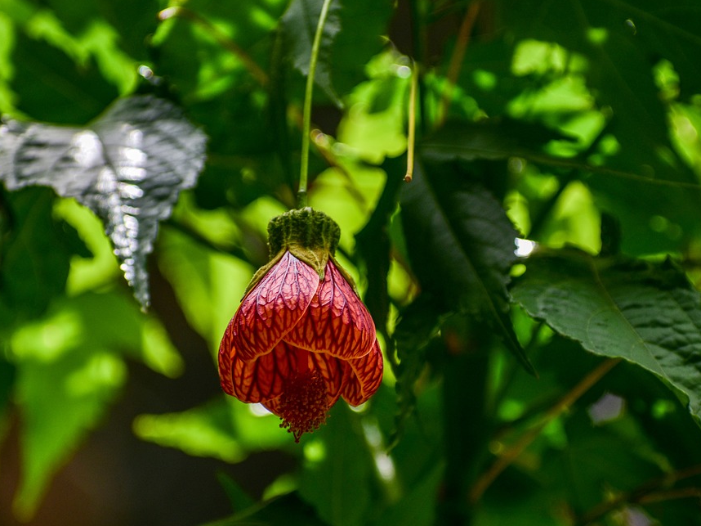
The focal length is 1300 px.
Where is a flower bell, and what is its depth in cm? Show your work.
Pixel: (301, 329)
Edges: (297, 440), (305, 208)
Size in pixels = √((305 - 297)² + (440 - 208)²) = 232 px
Actual size ≈ 4.4 cm
Distance from the camera = focal length × actual size / size in pixels = 1300 × 4.4 / 232 = 24.7 cm
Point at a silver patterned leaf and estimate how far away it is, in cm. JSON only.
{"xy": [108, 168], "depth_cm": 24.9}
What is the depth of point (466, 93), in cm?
31.7
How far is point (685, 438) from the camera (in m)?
0.303
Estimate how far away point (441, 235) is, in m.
0.254
